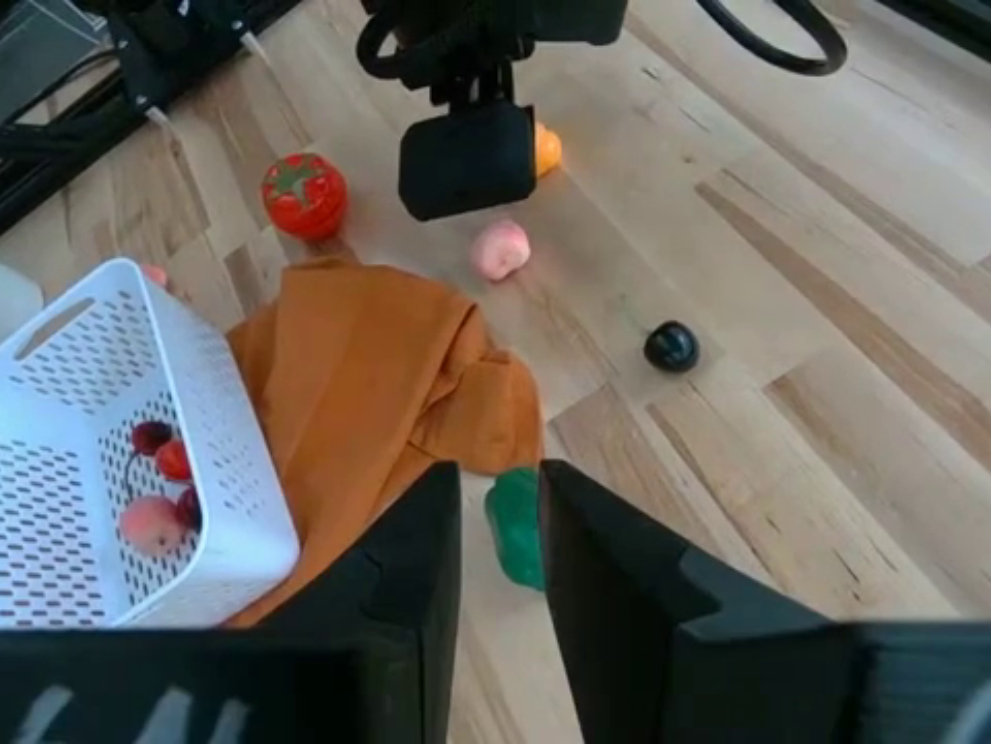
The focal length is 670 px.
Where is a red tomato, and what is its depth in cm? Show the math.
Location: (302, 189)
Edges: (303, 153), (303, 238)
Span in the image = 238 - 153 = 85 px
Physical span ≈ 5.4 cm
Depth = focal length × physical span / span in the image = 670 × 5.4 / 85 = 42.6 cm
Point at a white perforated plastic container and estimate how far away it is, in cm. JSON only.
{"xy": [114, 362], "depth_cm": 42.2}
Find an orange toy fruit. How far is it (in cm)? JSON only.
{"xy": [556, 162], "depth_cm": 40.1}
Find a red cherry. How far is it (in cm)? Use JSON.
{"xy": [151, 432], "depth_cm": 40.5}
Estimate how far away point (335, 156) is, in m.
0.486
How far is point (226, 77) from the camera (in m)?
0.588
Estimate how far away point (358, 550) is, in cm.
7.3
